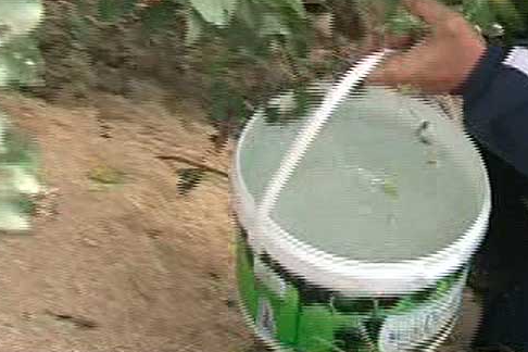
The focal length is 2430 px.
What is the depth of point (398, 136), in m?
2.77
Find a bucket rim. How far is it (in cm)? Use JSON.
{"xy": [352, 267], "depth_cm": 244.3}
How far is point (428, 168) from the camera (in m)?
2.75
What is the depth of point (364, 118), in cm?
276.5
